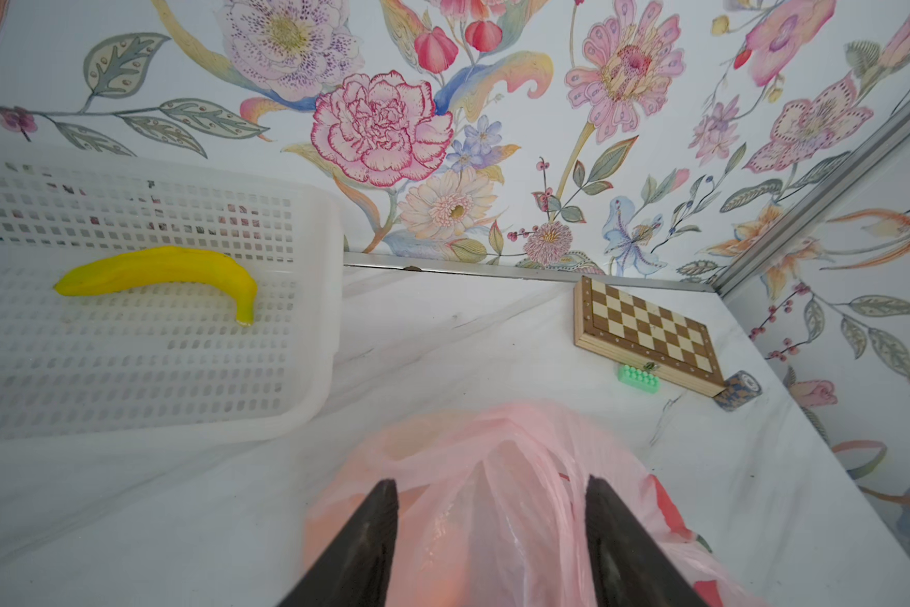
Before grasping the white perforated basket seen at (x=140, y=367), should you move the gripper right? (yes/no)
no
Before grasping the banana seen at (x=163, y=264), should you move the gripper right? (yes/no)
no
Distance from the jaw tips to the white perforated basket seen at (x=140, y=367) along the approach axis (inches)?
For the fingertips to be even with the white perforated basket seen at (x=140, y=367), the arm must advance 7.6 inches.
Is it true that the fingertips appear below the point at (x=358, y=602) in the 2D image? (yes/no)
No.
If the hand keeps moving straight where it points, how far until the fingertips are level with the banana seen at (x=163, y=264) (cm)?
To be level with the banana seen at (x=163, y=264), the gripper must still advance 26.6 centimetres.
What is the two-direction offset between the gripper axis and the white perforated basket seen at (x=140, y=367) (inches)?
To line the gripper up with the white perforated basket seen at (x=140, y=367) in its own frame, it should move 12.5 inches left and 4.0 inches down.
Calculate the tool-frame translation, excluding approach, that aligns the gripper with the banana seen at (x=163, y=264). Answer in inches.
The in-plane displacement from the gripper axis to the banana seen at (x=163, y=264) amounts to 13.0 inches left and 1.5 inches down.
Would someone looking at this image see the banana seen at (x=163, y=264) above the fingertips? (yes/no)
Yes.
